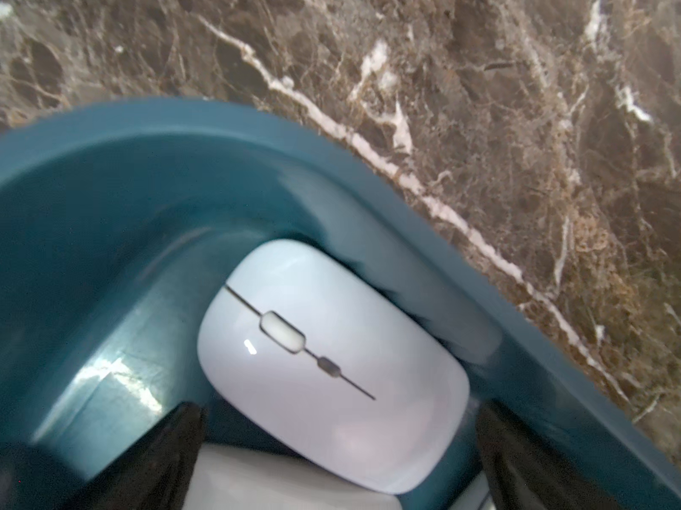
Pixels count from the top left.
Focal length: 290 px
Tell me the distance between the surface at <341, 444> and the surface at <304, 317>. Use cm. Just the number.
4.3
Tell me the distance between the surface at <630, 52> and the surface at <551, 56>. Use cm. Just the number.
5.6
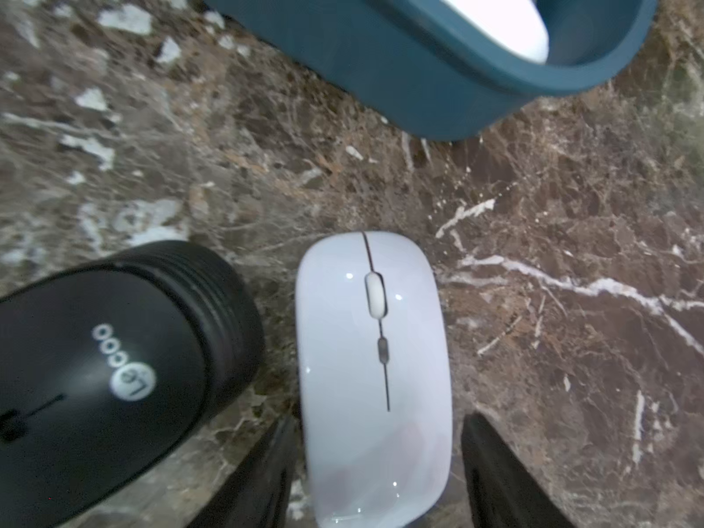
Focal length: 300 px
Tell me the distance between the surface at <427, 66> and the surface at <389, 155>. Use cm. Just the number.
4.9
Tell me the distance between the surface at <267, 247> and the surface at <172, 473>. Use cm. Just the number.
8.2
